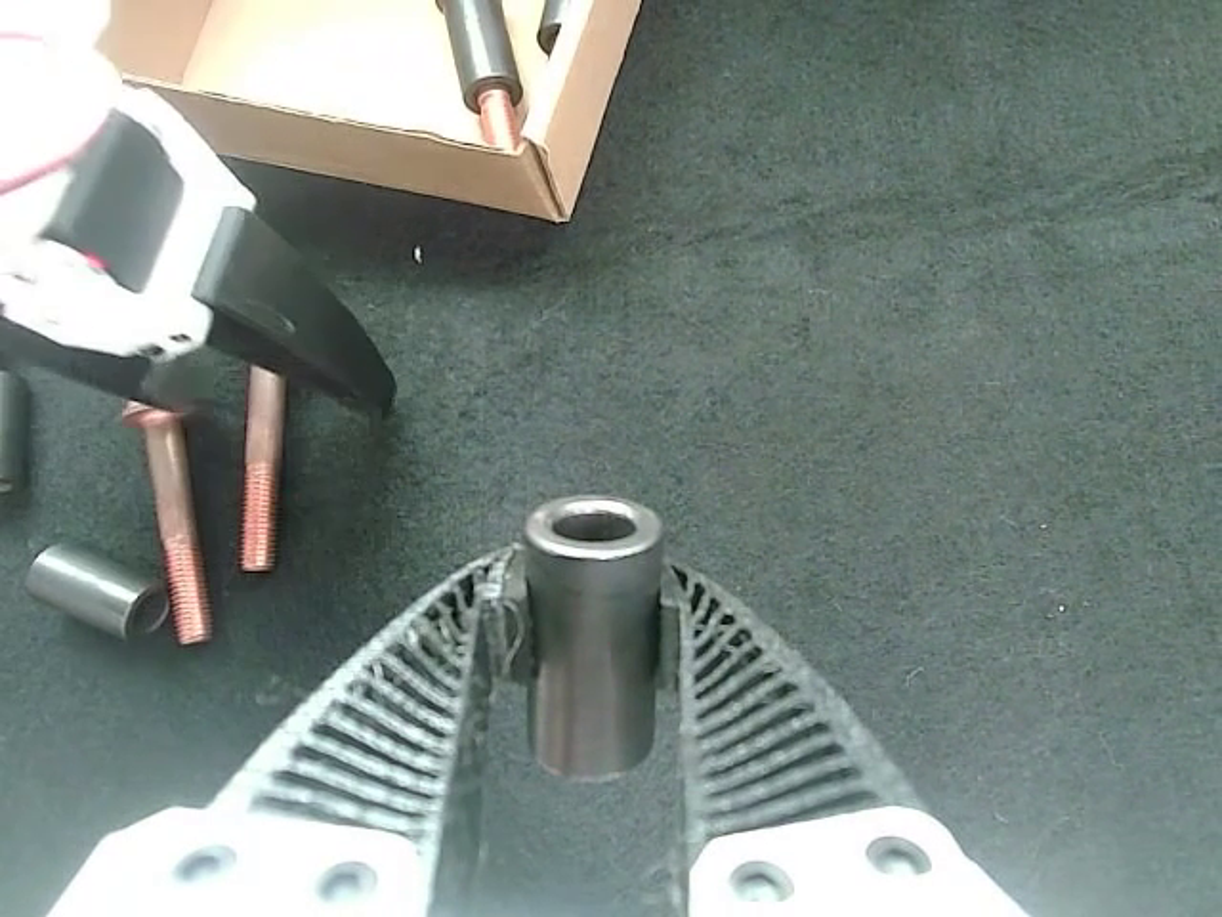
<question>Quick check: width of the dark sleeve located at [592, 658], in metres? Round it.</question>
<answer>0.02m</answer>
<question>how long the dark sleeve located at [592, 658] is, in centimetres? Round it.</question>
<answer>4cm</answer>
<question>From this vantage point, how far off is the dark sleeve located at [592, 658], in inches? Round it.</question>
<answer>5in</answer>
